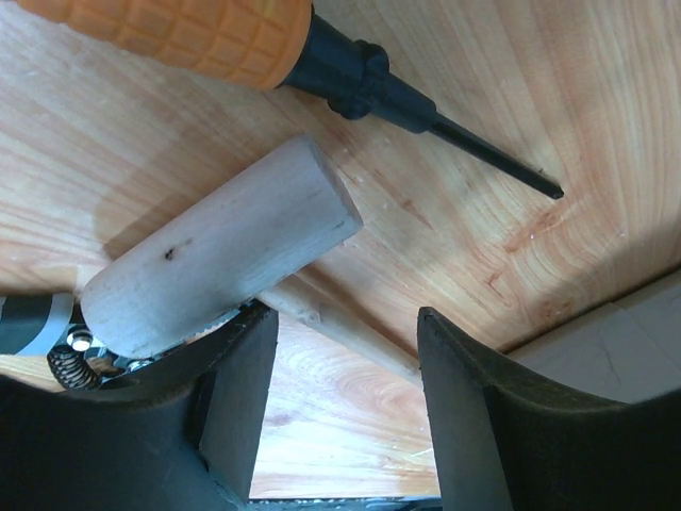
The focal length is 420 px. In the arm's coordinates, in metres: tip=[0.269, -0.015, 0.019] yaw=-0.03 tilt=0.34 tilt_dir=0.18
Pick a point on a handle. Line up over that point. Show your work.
Handle: at (292, 297)
Spot straight below the gripper: (334, 283)
Gap right in the picture: about -0.018 m
Gap up in the picture: about 0.012 m (measured parallel to the ground, though from here the point appears below the landing spot)
Picture right, in the arm's axes = (cos(yaw), sin(yaw)) = (cos(-0.03), sin(-0.03)) = (1.000, -0.030)
Picture up, in the arm's axes = (-sin(yaw), cos(yaw)) = (0.030, 1.000)
Move = gap right * picture right + gap up * picture up = -0.018 * (1.000, -0.030) + 0.012 * (0.030, 1.000) = (-0.018, 0.013) m
Goal = tip + move = (0.269, -0.015) + (-0.018, 0.013) = (0.251, -0.002) m
Distance to move = sqrt((-0.018)^2 + 0.013^2) = 0.022 m
Lined up before moving (within 0.02 m)? 0.022 >= 0.02, so no
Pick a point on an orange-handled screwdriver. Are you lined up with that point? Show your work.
Orange-handled screwdriver: at (253, 43)
Spot straight below the gripper: (334, 283)
Gap right in the picture: about -0.020 m
Gap up in the picture: about 0.096 m
Picture right, in the arm's axes = (cos(yaw), sin(yaw)) = (cos(-0.03), sin(-0.03)) = (1.000, -0.030)
Picture up, in the arm's axes = (-sin(yaw), cos(yaw)) = (0.030, 1.000)
Move = gap right * picture right + gap up * picture up = -0.020 * (1.000, -0.030) + 0.096 * (0.030, 1.000) = (-0.017, 0.097) m
Goal = tip + move = (0.269, -0.015) + (-0.017, 0.097) = (0.252, 0.082) m
Distance to move = sqrt((-0.017)^2 + 0.097^2) = 0.098 m
Lined up (within 0.02 m)? 0.098 >= 0.02, so no
